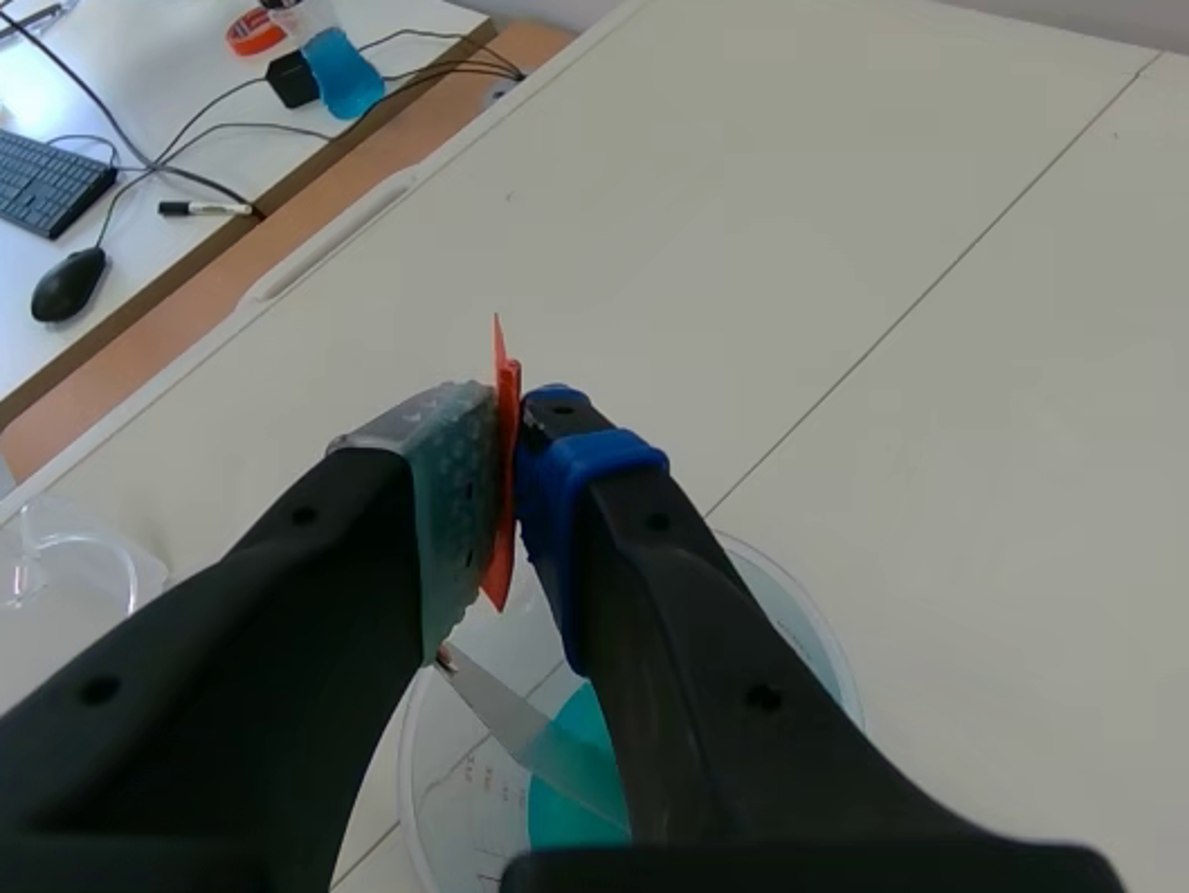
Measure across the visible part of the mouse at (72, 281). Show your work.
True size: about 9.6 cm
Edge pixels: (35, 319), (102, 252)
Apparent size = sqrt((102 - 35)^2 + (319 - 252)^2) = 95 px
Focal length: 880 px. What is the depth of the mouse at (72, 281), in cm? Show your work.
Distance from the camera = focal length * true size / apparent size = 880 * 9.6 / 95 = 88.9 cm
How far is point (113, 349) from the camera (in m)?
0.853
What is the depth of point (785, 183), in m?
0.379
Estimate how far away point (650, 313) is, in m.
0.359
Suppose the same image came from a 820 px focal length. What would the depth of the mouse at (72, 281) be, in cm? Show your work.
Distance from the camera = focal length * true size / apparent size = 820 * 9.6 / 95 = 82.9 cm
